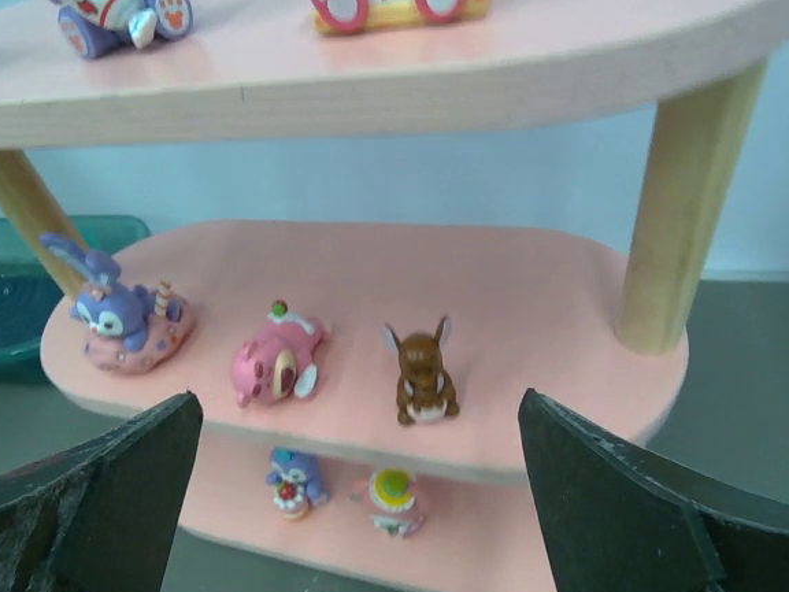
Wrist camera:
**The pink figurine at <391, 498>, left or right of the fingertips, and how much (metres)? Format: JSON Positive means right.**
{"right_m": 0.015}

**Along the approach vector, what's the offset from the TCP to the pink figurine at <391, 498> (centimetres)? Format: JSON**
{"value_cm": 6.2}

